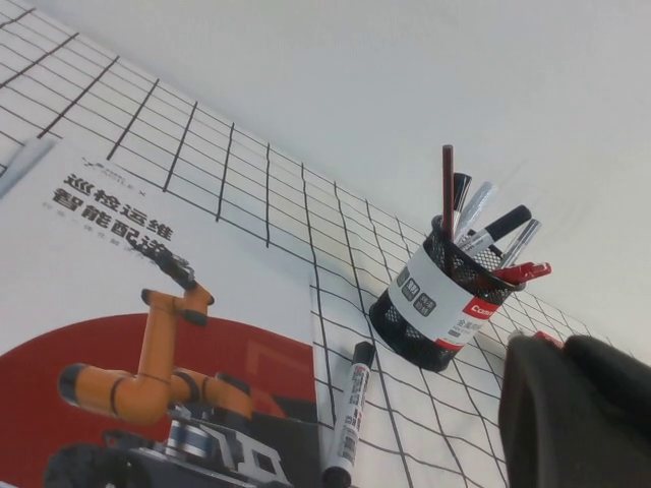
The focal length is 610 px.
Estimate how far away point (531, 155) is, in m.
0.783
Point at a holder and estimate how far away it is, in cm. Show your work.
Location: (428, 312)
Edges: (403, 269), (481, 325)
Apparent span = √((481 - 403)² + (325 - 269)²) = 96 px
Physical span ≈ 7.5 cm
Depth = focal length · physical span / apparent span = 610 · 7.5 / 96 = 47.7 cm
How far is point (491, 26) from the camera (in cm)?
70.5
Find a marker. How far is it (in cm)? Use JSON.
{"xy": [338, 473], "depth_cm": 32.2}
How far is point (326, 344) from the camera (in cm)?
44.5
